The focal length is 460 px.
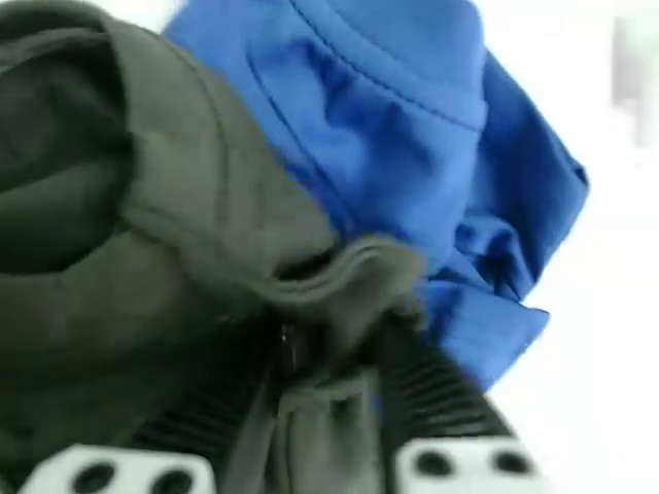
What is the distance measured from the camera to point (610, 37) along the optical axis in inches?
5.55

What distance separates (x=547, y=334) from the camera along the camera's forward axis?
17.8cm

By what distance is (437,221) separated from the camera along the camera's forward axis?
13.2 centimetres

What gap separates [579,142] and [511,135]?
27 mm

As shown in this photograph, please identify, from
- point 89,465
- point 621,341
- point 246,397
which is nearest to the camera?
point 89,465

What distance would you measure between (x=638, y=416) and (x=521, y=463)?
15.5 cm

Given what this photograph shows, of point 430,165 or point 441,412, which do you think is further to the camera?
point 430,165

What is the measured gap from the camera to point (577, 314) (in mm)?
174

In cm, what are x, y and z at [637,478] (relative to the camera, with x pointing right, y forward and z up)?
(13.4, 20.1, -10.1)

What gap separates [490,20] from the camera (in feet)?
0.460

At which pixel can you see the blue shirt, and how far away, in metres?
(432,154), 0.124 metres

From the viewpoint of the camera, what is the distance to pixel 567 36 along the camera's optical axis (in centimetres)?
14.1

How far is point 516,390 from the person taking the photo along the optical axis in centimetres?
18.7

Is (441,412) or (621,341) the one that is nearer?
(441,412)

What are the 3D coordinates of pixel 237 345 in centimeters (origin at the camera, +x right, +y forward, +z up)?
(-2.2, 11.1, -2.4)

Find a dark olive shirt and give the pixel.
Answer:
(155, 237)

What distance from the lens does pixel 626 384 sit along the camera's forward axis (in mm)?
185

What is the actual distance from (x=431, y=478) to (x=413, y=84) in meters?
0.093

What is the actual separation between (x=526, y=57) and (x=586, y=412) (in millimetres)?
141
